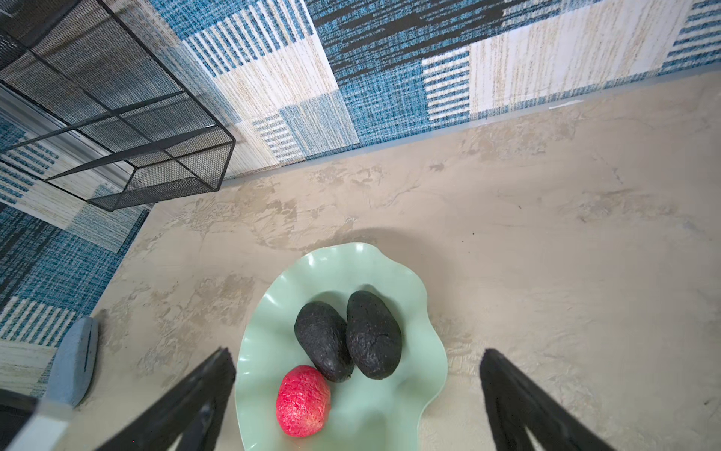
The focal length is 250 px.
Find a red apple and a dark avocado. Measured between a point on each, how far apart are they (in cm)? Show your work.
Red apple: at (304, 393), depth ≈ 25.3 cm
Dark avocado: at (374, 340), depth ≈ 25.1 cm
Offset in the image plane ≈ 8.6 cm
Depth offset = 25.3 - 25.1 = 0.2 cm
Straight-line distance = √(offset in the image plane² + depth offset²) = √(8.6² + 0.2²) = 8.6 cm
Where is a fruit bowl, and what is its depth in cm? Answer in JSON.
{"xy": [376, 409], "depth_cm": 27.1}
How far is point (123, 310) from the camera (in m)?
0.51
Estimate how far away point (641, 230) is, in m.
0.27
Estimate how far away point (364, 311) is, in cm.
27.5
